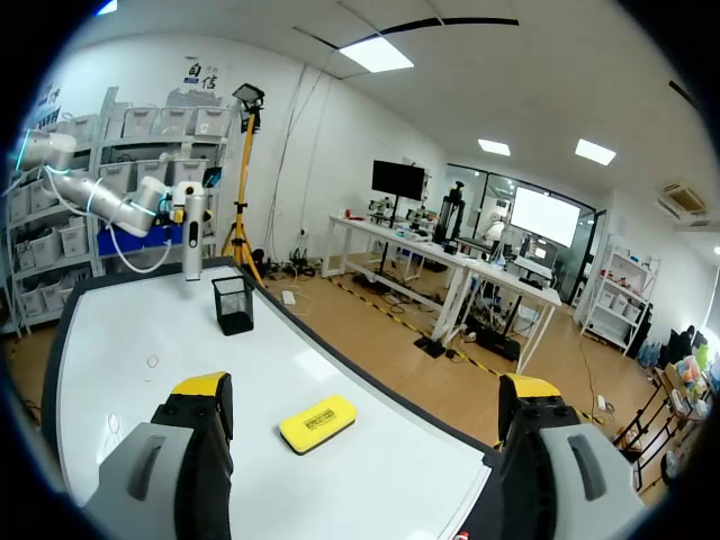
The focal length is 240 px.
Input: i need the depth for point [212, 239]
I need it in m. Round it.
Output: 1.7
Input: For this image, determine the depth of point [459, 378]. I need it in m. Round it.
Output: 1.5
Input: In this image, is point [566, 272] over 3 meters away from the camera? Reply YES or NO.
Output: YES.
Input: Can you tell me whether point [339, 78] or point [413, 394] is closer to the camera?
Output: point [413, 394]
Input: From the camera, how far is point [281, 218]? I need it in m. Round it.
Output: 2.7
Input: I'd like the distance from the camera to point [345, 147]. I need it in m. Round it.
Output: 3.0
